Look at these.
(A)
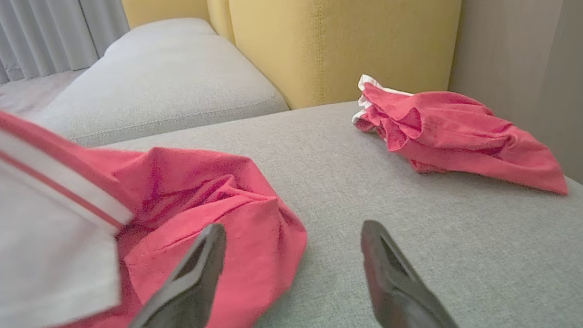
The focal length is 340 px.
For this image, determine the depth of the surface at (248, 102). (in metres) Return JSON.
{"result_m": 0.714}
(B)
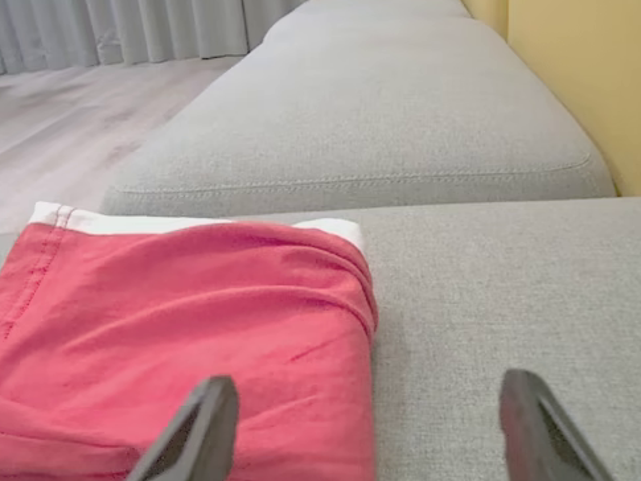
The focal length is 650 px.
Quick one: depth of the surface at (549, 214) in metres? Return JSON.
{"result_m": 0.434}
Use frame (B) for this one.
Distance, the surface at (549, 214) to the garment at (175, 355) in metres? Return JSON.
{"result_m": 0.289}
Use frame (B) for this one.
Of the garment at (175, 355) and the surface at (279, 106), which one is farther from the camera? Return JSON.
{"result": "surface at (279, 106)"}
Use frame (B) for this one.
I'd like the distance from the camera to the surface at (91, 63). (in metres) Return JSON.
{"result_m": 4.043}
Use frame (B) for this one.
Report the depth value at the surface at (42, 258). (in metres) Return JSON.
{"result_m": 0.301}
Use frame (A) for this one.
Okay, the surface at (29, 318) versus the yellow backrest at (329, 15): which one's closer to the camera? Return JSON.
{"result": "surface at (29, 318)"}
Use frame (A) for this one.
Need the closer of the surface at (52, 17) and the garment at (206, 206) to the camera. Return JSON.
{"result": "garment at (206, 206)"}
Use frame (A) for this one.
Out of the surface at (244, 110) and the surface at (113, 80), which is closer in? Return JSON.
{"result": "surface at (244, 110)"}
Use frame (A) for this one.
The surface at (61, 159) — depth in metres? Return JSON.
{"result_m": 0.176}
